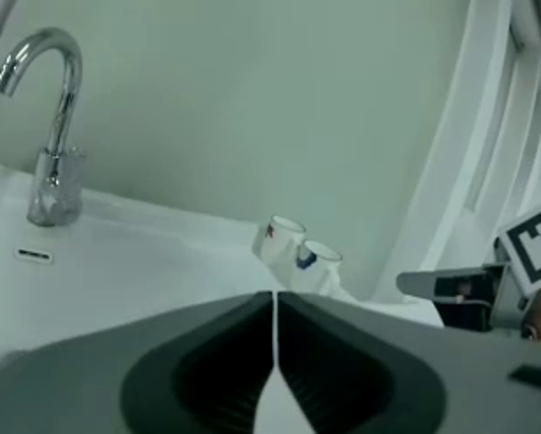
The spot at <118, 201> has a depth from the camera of 16.7 inches.
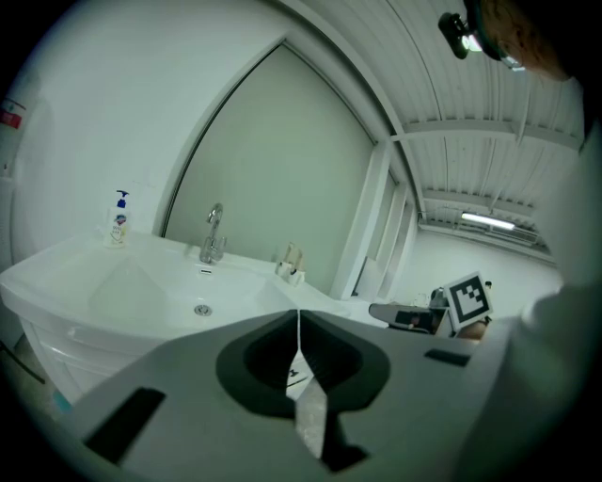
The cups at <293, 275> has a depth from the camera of 28.5 inches.
